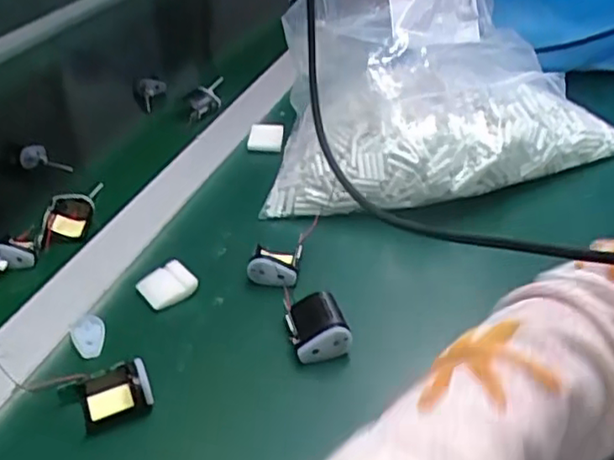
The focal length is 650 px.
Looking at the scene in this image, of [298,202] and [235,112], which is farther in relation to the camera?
[235,112]

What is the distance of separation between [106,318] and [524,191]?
1.193 ft

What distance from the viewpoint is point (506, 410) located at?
0.733ft

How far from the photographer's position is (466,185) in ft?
1.73

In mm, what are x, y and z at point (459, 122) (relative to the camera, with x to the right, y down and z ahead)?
(124, -87, 527)

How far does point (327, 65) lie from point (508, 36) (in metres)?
0.17

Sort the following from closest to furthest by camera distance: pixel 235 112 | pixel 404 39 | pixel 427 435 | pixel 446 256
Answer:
1. pixel 427 435
2. pixel 404 39
3. pixel 446 256
4. pixel 235 112

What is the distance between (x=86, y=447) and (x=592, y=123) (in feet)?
1.65

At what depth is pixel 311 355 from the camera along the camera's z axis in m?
0.41

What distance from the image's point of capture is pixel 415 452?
210mm

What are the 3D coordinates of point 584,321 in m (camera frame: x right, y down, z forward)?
(0.112, 0.037, 0.264)

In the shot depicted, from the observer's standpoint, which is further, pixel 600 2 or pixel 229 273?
pixel 600 2

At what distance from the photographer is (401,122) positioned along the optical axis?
0.53 meters

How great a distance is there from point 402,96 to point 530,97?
0.13 meters

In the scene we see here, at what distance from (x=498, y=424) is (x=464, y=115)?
14.32 inches

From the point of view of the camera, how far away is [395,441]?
21.6 cm

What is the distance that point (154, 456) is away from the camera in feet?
1.21

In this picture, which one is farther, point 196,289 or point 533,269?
point 533,269

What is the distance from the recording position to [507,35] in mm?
618

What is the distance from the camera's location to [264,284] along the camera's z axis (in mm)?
479

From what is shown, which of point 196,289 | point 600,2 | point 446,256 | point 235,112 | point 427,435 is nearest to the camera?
point 427,435

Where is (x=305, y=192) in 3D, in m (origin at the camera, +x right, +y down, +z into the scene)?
(-0.002, -0.032, 0.547)

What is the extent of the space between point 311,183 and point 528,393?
33.7 centimetres
